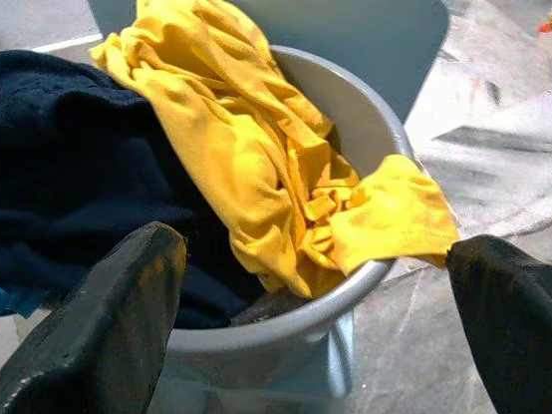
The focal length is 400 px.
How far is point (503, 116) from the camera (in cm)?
121.3
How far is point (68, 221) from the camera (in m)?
0.235
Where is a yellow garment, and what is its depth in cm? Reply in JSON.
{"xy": [298, 211], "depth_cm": 35.5}
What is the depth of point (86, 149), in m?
0.244
